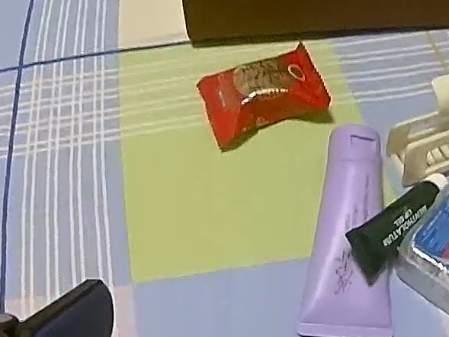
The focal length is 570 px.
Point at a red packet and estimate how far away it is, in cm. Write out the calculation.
Position in the image: (255, 95)
Edge pixels: (208, 115), (318, 72)
Size in the image = sqrt((318 - 208)^2 + (115 - 72)^2) = 118 px
Actual size: about 7.0 cm
Distance = focal length * actual size / size in the image = 570 * 7.0 / 118 = 33.8 cm
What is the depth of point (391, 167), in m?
0.32
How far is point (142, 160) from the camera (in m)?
0.32
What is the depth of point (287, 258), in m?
0.28
